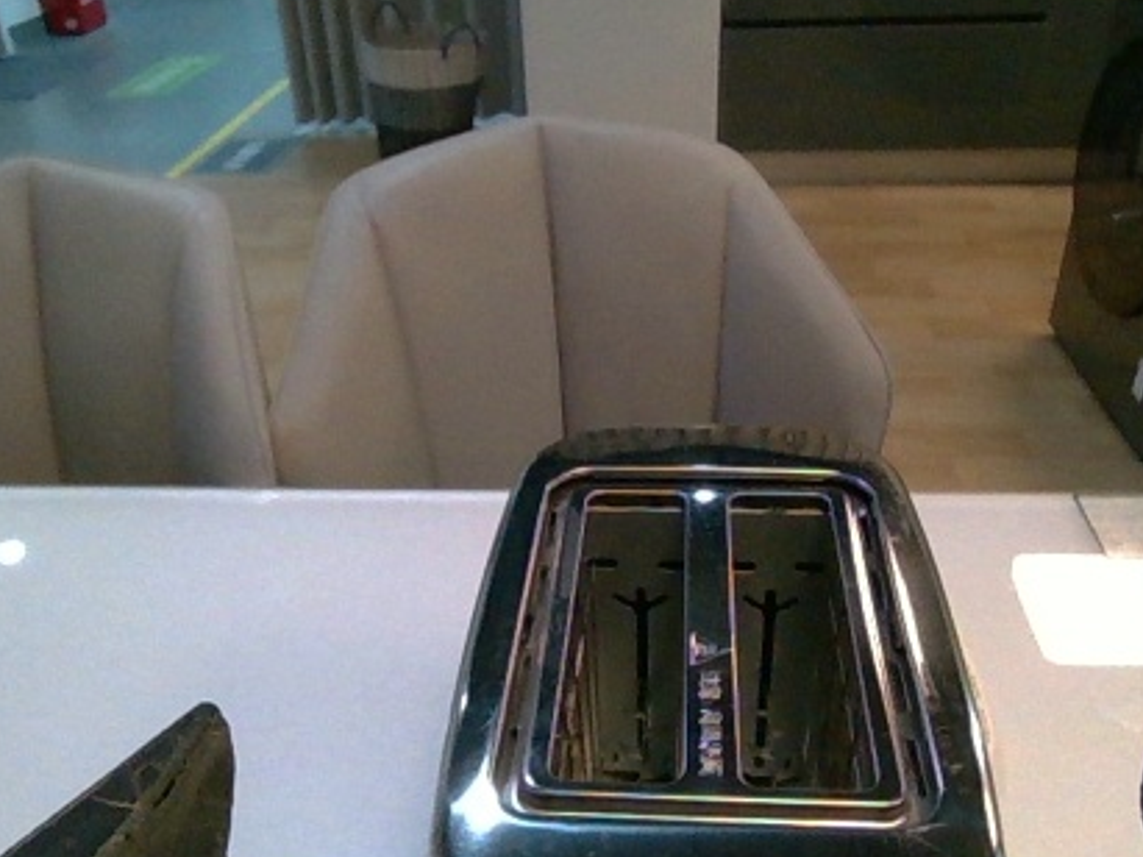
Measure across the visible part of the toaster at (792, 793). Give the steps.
Actual size ≈ 14.8 cm
Edge pixels: (438, 793), (991, 793)
Size in pixels = 991 - 438 = 553 px
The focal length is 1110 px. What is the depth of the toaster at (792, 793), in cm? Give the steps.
Depth = focal length · actual size / size in pixels = 1110 · 14.8 / 553 = 29.7 cm
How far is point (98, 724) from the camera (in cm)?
58.9
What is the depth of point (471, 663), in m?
0.345
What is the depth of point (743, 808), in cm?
29.0
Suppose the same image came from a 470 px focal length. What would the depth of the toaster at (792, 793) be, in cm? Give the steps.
Depth = focal length · actual size / size in pixels = 470 · 14.8 / 553 = 12.6 cm
